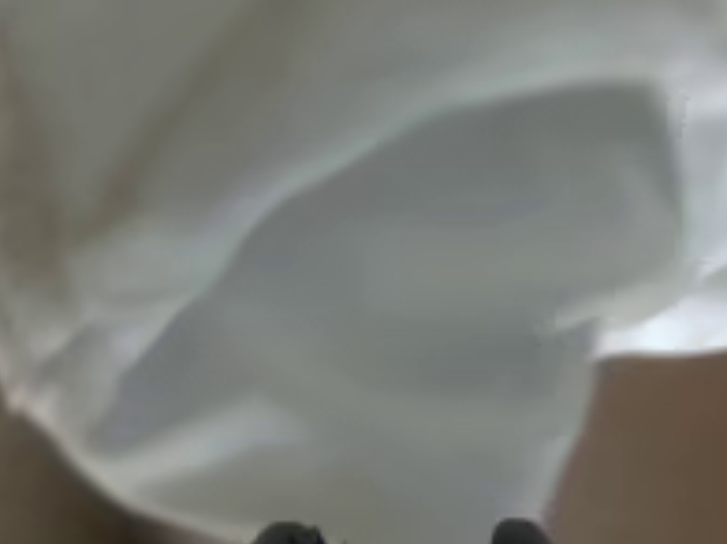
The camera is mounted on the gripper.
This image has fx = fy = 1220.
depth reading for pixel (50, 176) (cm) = 21.2
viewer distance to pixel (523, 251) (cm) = 21.3
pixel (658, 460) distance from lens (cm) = 25.9
